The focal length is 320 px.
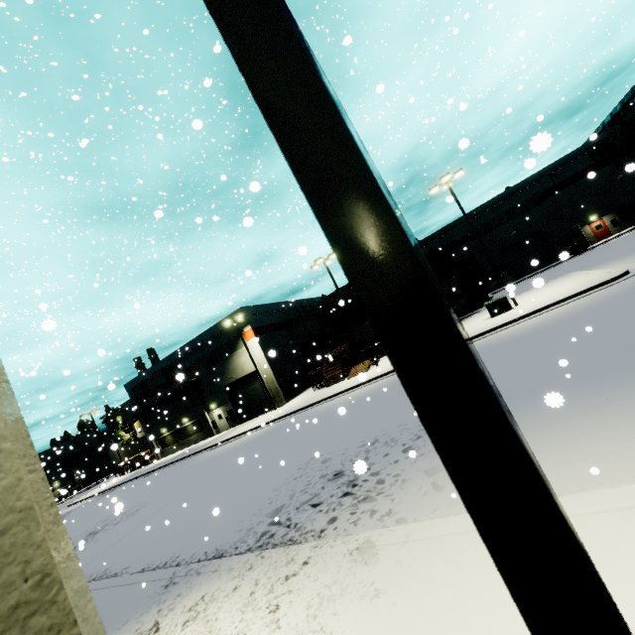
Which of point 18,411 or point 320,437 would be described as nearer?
point 18,411

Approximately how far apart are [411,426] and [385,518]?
4.37m

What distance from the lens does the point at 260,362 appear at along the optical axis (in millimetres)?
32656

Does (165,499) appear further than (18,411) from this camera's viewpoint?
Yes

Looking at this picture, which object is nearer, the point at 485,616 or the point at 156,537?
the point at 485,616

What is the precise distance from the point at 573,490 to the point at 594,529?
3.88 ft

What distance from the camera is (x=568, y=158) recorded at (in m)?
37.5

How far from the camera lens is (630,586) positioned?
284 centimetres

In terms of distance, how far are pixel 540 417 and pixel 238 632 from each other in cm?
682

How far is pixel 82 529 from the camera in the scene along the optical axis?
20484mm

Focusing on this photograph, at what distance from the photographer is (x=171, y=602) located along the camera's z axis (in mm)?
6277

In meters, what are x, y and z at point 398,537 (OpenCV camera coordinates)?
(1.24, 3.38, 4.88)

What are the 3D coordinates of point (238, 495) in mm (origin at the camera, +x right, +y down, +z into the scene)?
(-2909, 6569, 11711)

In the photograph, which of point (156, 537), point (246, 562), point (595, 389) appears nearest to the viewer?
point (246, 562)

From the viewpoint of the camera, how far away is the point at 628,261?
18.9 m

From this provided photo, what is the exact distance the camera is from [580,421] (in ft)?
19.7

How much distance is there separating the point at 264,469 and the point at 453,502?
9.65m

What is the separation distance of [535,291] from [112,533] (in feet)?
99.3

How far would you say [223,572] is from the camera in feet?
21.1

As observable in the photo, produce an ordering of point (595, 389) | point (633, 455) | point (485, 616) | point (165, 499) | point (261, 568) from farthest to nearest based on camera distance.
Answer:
1. point (165, 499)
2. point (595, 389)
3. point (261, 568)
4. point (633, 455)
5. point (485, 616)

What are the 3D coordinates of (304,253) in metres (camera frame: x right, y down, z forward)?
(-0.20, -0.94, 4.68)

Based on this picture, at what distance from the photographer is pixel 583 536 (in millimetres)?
3492

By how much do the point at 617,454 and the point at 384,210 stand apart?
6.37 meters
